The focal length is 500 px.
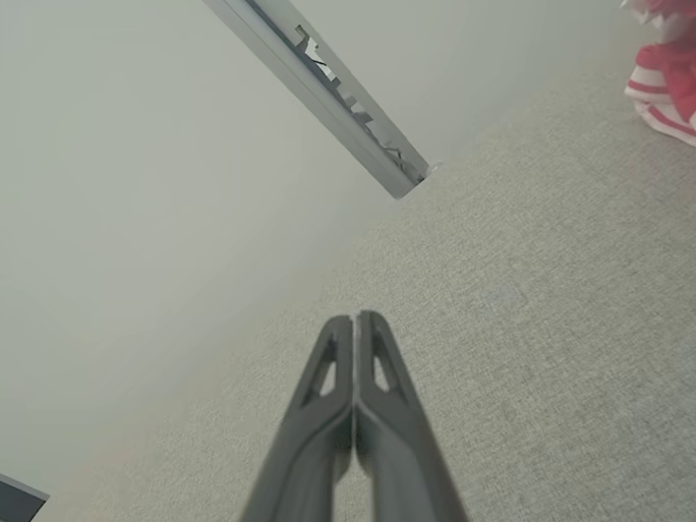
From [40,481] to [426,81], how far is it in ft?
3.432

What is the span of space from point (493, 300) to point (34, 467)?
1076mm

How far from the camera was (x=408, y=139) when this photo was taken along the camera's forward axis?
707 millimetres

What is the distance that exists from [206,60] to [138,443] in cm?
45.9

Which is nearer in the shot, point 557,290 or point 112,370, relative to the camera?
point 557,290

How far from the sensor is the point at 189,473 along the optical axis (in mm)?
365

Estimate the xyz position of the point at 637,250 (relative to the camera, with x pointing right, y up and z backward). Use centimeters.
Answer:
(11.8, 0.4, -20.3)

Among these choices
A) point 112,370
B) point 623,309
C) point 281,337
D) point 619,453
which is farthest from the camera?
point 112,370

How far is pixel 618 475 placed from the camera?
15.4 centimetres

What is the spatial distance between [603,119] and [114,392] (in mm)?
884

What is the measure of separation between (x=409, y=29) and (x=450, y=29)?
0.167 ft

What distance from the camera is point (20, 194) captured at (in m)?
0.711

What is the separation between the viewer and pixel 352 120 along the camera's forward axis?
27.25 inches

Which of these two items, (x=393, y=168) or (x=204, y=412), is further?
(x=393, y=168)

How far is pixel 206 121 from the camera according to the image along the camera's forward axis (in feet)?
2.224

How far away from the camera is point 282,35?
0.646 metres

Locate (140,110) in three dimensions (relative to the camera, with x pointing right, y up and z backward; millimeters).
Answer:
(-270, 197, -668)

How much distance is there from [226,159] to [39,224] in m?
0.295

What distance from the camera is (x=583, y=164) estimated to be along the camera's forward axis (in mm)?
267

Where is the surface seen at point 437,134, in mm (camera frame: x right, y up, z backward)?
(123, 174, -702)

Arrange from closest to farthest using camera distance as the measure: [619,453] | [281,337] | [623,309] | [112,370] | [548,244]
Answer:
[619,453]
[623,309]
[548,244]
[281,337]
[112,370]

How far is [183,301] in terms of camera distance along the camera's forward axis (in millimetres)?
806

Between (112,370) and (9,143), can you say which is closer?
(9,143)
